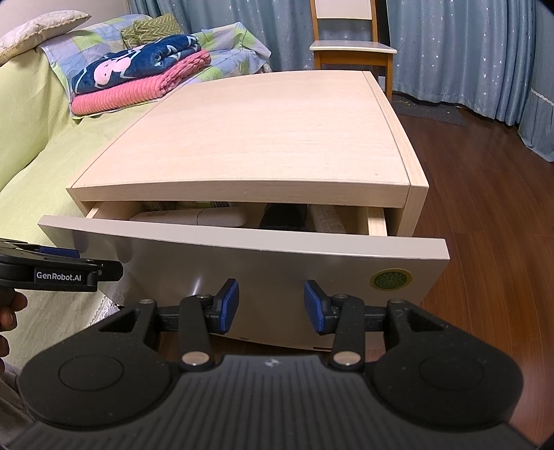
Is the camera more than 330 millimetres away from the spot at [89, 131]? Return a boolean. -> true
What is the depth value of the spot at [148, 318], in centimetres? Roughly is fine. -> 7 centimetres
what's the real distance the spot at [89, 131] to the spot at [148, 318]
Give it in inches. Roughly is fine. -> 31 inches
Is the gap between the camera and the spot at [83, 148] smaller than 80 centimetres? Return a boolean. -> true
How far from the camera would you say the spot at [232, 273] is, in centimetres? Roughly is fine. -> 15 centimetres
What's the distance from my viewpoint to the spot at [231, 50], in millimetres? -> 1210 millimetres
